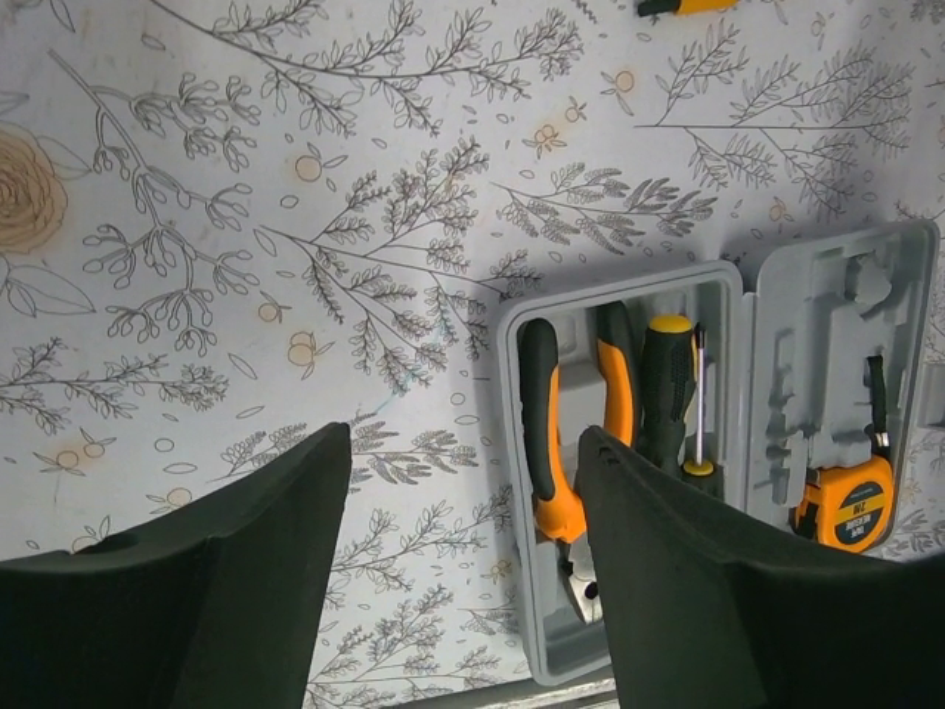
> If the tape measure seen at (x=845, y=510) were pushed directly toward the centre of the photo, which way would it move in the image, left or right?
Left
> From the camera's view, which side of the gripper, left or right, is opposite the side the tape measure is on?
Left
